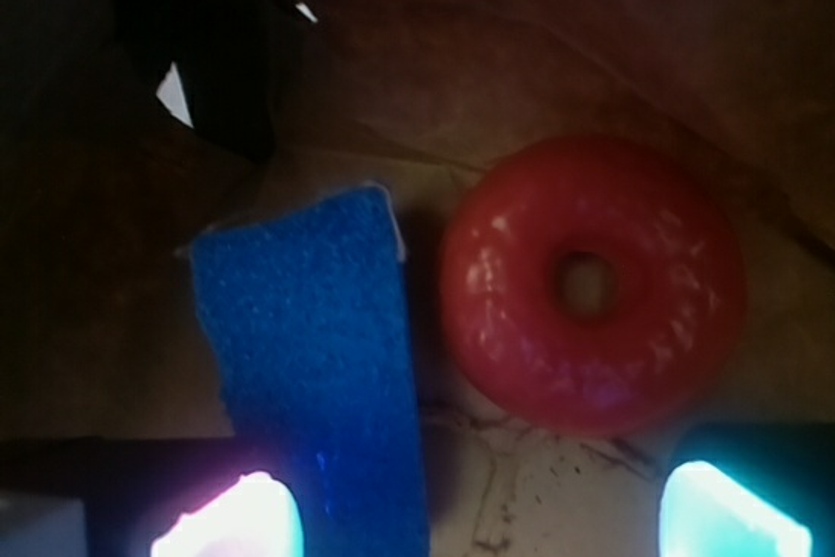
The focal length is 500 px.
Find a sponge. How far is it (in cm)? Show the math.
Position in the image: (301, 311)
Opposite edges: (236, 427), (411, 377)
Apparent span = √((411 − 236)² + (427 − 377)²) = 182 px
True span ≈ 3.2 cm
Distance from the camera = focal length × true span / apparent span = 500 × 3.2 / 182 = 8.8 cm
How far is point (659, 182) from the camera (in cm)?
8.6
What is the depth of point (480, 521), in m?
0.11
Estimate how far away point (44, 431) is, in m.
0.09
